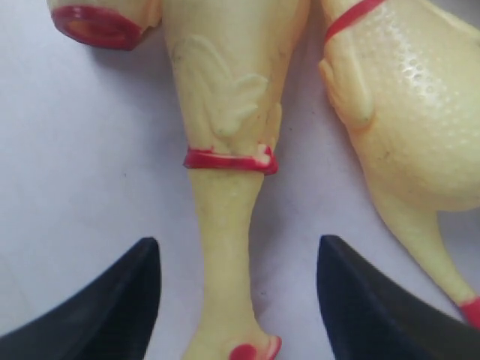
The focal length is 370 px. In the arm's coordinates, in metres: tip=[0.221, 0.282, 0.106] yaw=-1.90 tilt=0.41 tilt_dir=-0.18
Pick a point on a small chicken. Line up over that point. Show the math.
Small chicken: at (400, 63)
Going straight down, the gripper lands at: (243, 233)
Error right in the image ≈ 0.075 m
Error up in the image ≈ 0.086 m
Image right, in the arm's axes = (cos(yaw), sin(yaw)) = (cos(-1.90), sin(-1.90)) = (-0.323, -0.946)
Image up, in the arm's axes = (-sin(yaw), cos(yaw)) = (0.946, -0.323)
Move = error right × image right + error up × image up = 0.075 × (-0.323, -0.946) + 0.086 × (0.946, -0.323) = (0.057, -0.099) m
Goal = tip + move = (0.221, 0.282) + (0.057, -0.099) = (0.278, 0.183) m
Length of the move = √(0.057² + (-0.099)²) = 0.114 m
Lined up before moving (within 0.02 m)? 0.114 ≥ 0.02, so no
